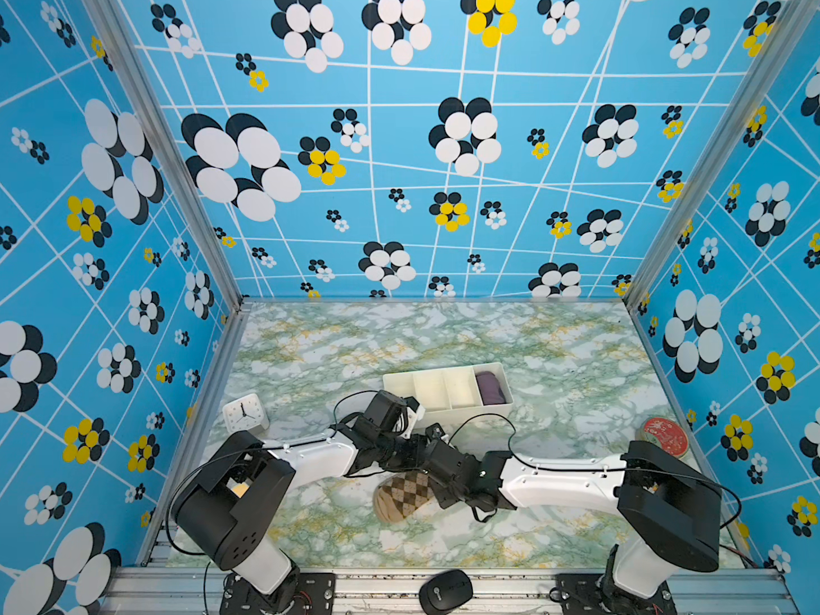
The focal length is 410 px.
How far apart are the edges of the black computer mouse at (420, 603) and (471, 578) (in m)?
0.10
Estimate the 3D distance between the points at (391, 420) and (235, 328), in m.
0.67
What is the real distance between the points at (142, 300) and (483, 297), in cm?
88.2
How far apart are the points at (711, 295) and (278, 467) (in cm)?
100.6
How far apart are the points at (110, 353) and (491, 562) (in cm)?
81.4
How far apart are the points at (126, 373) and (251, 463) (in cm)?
47.4
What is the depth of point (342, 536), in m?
0.82
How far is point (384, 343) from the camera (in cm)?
112.8
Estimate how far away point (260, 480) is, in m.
0.47
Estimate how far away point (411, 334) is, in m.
1.15
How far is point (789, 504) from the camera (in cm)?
75.0
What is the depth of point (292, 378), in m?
1.05
